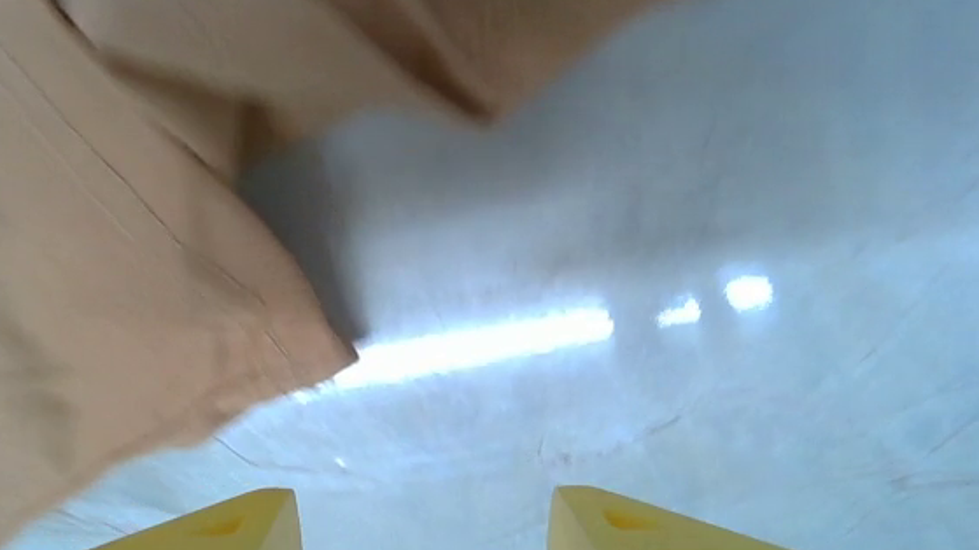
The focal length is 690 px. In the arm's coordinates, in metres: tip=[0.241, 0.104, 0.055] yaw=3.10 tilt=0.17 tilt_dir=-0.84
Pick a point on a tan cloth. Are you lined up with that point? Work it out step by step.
Tan cloth: at (69, 279)
Where the gripper would land: (447, 363)
Offset right in the picture ≈ -0.064 m
Offset up in the picture ≈ 0.022 m
Picture right, in the arm's axes = (cos(yaw), sin(yaw)) = (cos(3.10), sin(3.10)) = (-0.999, 0.042)
Picture up, in the arm's axes = (-sin(yaw), cos(yaw)) = (-0.042, -0.999)
Move = offset right · picture right + offset up · picture up = -0.064 · (-0.999, 0.042) + 0.022 · (-0.042, -0.999) = (0.063, -0.025) m
Target = tip + move = (0.241, 0.104) + (0.063, -0.025) = (0.304, 0.079) m
Distance to move = √(0.063² + (-0.025)²) = 0.068 m
Lined up (within 0.02 m)? 0.068 ≥ 0.02, so no
